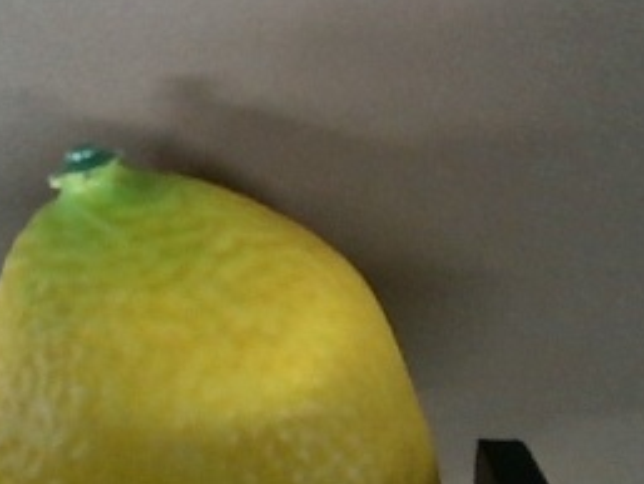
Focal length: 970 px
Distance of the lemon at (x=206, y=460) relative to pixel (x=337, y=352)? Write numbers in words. two centimetres
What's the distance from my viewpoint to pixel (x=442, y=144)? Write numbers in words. fifteen centimetres
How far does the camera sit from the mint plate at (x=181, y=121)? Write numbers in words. no mint plate in this image
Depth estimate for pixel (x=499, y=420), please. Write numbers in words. eighteen centimetres
